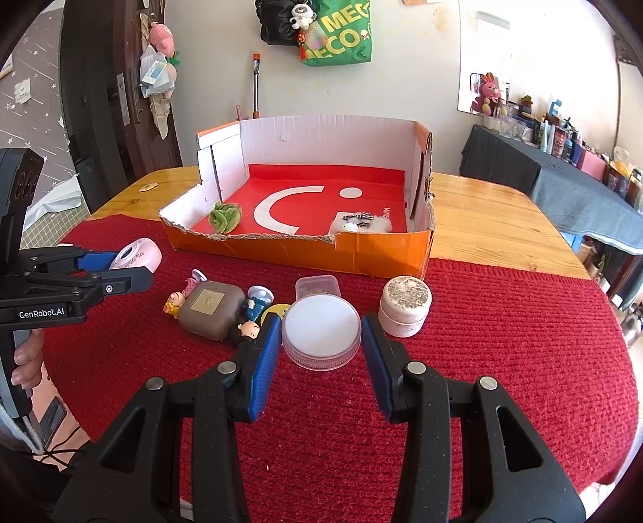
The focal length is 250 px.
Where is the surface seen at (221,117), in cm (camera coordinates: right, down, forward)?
(-59.8, -84.8, 126.2)

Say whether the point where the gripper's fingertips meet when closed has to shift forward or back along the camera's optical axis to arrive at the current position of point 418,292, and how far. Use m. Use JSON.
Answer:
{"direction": "forward", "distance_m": 0.028}

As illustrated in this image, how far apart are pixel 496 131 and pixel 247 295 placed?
1.285m

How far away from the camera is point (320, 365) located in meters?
0.106

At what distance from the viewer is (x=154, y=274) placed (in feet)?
0.745

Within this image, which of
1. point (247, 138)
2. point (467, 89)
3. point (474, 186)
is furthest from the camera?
point (467, 89)

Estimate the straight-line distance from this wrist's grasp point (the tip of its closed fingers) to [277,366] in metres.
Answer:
0.052

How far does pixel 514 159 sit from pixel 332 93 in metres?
0.909

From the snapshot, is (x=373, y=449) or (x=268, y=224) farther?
(x=268, y=224)

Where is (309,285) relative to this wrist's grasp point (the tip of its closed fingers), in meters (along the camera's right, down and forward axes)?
(-0.009, -0.014, 0.064)

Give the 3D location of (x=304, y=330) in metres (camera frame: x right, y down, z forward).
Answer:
(-0.007, 0.035, 0.113)

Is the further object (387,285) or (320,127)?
(320,127)

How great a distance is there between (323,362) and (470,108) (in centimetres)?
137.7

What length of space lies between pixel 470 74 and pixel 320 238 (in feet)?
4.361

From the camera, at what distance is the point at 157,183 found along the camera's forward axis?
0.494 metres

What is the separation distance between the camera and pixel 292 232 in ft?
0.878

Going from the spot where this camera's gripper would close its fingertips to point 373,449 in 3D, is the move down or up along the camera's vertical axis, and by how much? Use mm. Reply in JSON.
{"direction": "down", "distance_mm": 71}

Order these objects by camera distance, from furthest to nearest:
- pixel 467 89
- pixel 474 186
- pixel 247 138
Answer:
pixel 467 89 > pixel 474 186 > pixel 247 138

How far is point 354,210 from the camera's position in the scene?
30.7cm

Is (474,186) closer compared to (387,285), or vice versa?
(387,285)

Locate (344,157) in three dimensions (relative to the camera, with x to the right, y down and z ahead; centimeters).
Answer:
(3.8, -14.8, 35.3)

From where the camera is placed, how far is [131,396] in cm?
12.2

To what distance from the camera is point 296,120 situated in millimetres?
337

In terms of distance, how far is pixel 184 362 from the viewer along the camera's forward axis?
0.496 feet

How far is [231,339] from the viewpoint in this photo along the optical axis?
0.506 ft

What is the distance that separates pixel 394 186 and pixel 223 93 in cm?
136.0

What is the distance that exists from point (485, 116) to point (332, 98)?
0.798 metres
